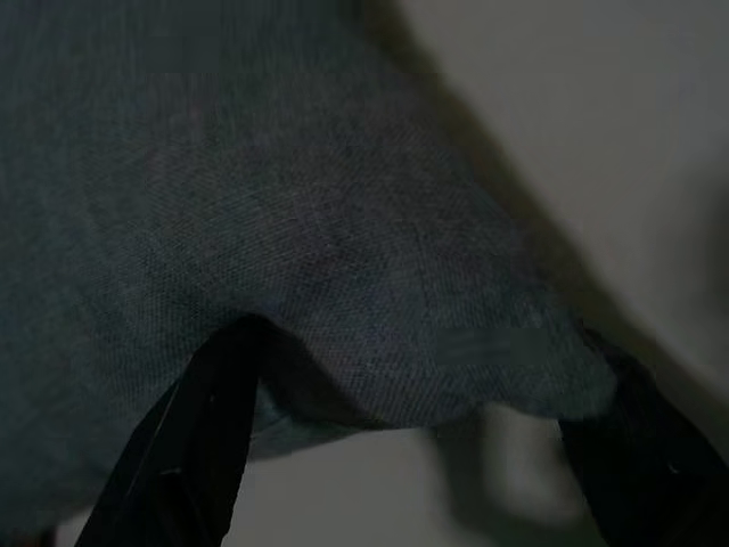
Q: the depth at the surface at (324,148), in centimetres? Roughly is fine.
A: Roughly 9cm from the viewpoint.
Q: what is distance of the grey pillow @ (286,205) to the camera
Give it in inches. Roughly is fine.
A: The camera is 3in from the grey pillow @ (286,205).
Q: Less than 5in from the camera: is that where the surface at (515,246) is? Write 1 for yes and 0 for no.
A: 1
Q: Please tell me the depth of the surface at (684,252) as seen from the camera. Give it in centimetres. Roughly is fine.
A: About 10cm.
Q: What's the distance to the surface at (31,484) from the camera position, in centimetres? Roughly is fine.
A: Close to 15cm.
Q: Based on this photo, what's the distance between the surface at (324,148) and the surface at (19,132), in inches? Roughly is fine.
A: Roughly 3in.
